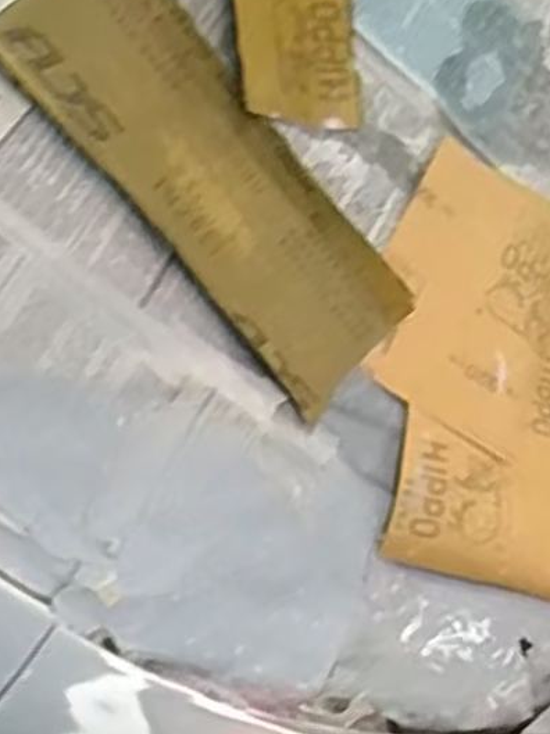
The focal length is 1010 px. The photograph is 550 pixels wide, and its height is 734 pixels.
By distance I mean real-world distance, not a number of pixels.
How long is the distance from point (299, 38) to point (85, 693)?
322 millimetres

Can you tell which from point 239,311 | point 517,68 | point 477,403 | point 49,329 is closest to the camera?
point 49,329

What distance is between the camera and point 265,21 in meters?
0.482

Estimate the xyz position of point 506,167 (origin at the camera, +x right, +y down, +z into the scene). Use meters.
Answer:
(0.128, -0.111, 0.570)

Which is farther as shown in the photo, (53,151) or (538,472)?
(538,472)

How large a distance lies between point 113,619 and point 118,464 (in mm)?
68

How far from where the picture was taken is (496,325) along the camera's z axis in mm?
545

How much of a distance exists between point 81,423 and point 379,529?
164mm

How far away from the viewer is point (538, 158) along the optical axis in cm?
59.0

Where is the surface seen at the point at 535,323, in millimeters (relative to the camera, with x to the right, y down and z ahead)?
(140, -23, 555)

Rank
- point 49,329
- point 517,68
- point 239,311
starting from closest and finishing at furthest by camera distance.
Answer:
point 49,329 < point 239,311 < point 517,68

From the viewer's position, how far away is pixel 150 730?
0.429 meters

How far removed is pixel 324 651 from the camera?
48.2cm

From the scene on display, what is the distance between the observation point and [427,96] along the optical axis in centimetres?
54.7

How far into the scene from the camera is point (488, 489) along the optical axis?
0.516 metres

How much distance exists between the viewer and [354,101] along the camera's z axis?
1.706 feet

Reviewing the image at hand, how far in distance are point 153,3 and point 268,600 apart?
279 millimetres

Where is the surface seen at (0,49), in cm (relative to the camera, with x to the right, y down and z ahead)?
(-11.5, -13.3, 41.9)

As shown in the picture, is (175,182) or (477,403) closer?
(175,182)

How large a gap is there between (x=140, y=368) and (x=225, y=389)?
0.139 ft

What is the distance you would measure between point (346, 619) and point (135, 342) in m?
0.170

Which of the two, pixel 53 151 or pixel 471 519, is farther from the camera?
pixel 471 519

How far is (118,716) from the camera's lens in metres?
0.426
